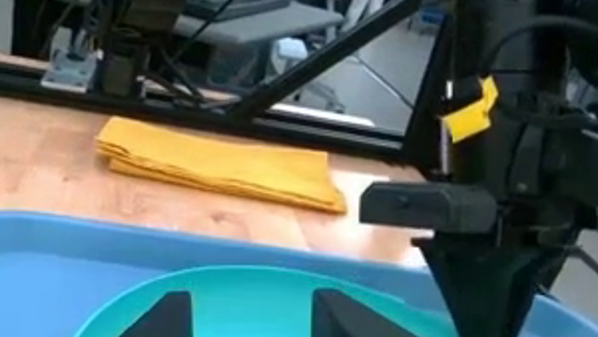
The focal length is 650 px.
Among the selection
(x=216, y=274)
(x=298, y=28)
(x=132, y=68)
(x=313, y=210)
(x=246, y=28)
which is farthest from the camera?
(x=298, y=28)

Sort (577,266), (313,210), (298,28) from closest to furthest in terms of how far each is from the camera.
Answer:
1. (313,210)
2. (298,28)
3. (577,266)

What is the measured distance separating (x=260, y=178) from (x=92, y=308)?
0.267 meters

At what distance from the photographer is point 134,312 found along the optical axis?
327mm

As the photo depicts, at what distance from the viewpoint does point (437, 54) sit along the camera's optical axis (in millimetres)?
773

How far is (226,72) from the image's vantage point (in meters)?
1.025

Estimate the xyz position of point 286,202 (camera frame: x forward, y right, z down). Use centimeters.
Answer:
(60.0, -1.4, 3.1)

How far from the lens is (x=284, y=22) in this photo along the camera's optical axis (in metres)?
1.257

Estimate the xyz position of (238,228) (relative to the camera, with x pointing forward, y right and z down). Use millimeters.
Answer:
(530, -52, 49)

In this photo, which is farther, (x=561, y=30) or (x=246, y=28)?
(x=246, y=28)

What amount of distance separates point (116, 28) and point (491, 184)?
0.474 metres

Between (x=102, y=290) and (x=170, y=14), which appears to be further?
(x=170, y=14)

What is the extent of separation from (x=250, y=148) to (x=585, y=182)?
1.317 ft

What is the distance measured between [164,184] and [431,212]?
31.6 cm

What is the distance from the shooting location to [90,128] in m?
0.649

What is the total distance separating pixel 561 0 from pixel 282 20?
96.3cm

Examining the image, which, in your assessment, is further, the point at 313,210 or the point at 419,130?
the point at 419,130

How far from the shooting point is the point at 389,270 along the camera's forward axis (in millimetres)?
473

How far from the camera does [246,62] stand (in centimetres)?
105.2

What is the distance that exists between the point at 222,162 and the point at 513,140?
0.333 m

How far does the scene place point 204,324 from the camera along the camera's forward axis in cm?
36.8

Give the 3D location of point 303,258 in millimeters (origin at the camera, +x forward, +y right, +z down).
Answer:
(459, 2, 63)

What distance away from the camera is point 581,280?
10.338 ft
